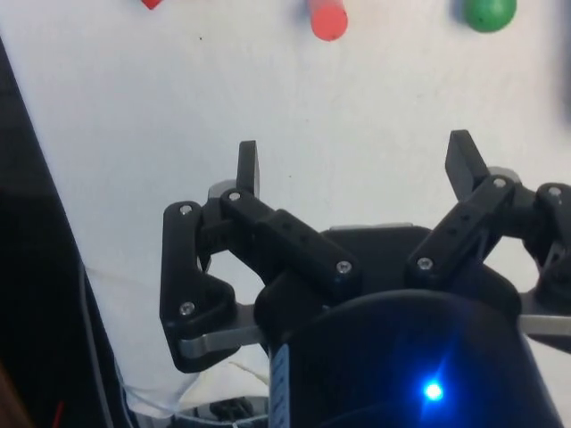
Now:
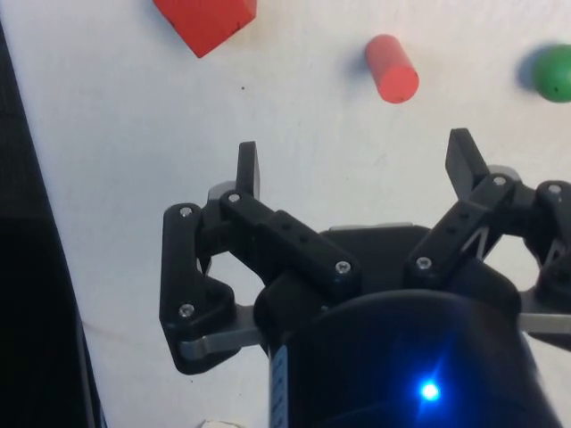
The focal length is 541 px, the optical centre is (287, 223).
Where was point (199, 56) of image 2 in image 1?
[151, 8]
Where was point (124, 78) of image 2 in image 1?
[94, 36]
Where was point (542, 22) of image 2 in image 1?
out of view
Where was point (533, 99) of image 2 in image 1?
[465, 32]
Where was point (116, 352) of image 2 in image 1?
[119, 295]
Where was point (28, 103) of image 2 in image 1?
[15, 64]
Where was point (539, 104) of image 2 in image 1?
[471, 37]
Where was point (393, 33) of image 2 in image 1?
out of view
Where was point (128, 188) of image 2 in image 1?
[110, 138]
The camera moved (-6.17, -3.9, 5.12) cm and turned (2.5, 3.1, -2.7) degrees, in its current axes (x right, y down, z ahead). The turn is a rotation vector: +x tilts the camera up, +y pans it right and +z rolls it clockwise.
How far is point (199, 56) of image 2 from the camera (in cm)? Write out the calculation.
In image 1: (151, 8)
Lens distortion: small
With the camera's turn undone = (151, 8) rotated by (-2.5, -3.1, 2.7) degrees = (132, 25)
Shift in x = 132 − 199 = -67 px
Pixels from centre = 132 − 287 = -155 px
Depth = (focal length × move right − pixels from centre × move ahead) ÷ shift = (541 × (-6.17) − (-155) × 5.12) ÷ (-67) = (-3337.97 − (-793.6)) ÷ (-67) = -2544.37 ÷ (-67) = 38.0 cm
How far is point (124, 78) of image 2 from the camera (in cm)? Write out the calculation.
In image 1: (94, 36)
Lens distortion: small
With the camera's turn undone = (94, 36) rotated by (-2.5, -3.1, 2.7) degrees = (72, 49)
Shift in x = 72 − 124 = -52 px
Pixels from centre = 72 − 287 = -215 px
Depth = (focal length × move right − pixels from centre × move ahead) ÷ shift = (541 × (-6.17) − (-215) × 5.12) ÷ (-52) = (-3337.97 − (-1100.8)) ÷ (-52) = -2237.17 ÷ (-52) = 43.0 cm
